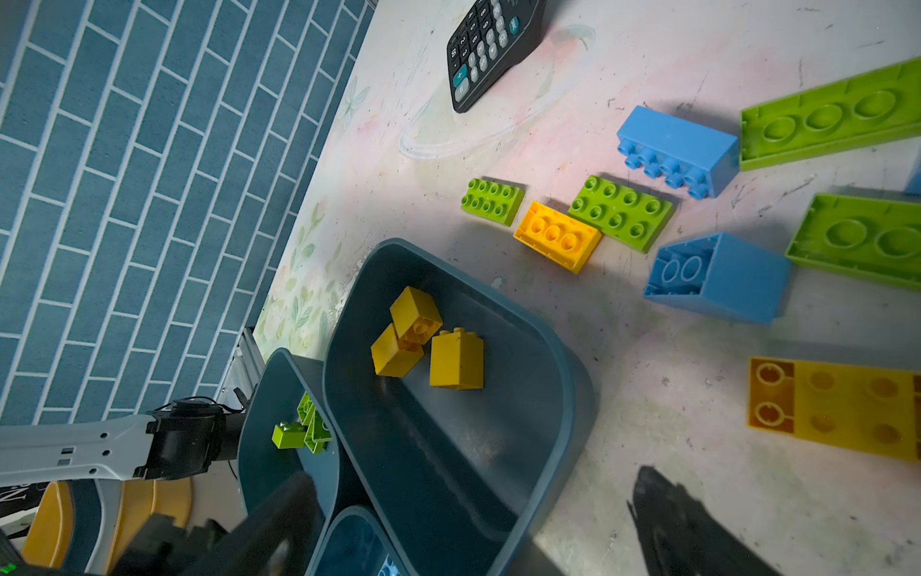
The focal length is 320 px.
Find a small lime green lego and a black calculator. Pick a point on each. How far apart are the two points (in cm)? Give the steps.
Small lime green lego: at (625, 212), depth ≈ 21.8 cm
Black calculator: at (497, 34), depth ≈ 33.3 cm
Difference across the image ≈ 21.5 cm
Depth difference = 33.3 - 21.8 = 11.5 cm
Distance = √(difference across the image² + depth difference²) = √(21.5² + 11.5²) = 24.4 cm
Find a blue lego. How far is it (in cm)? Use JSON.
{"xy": [682, 150], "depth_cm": 18.3}
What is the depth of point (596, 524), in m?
0.195
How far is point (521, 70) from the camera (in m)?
0.331
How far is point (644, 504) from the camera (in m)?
0.090
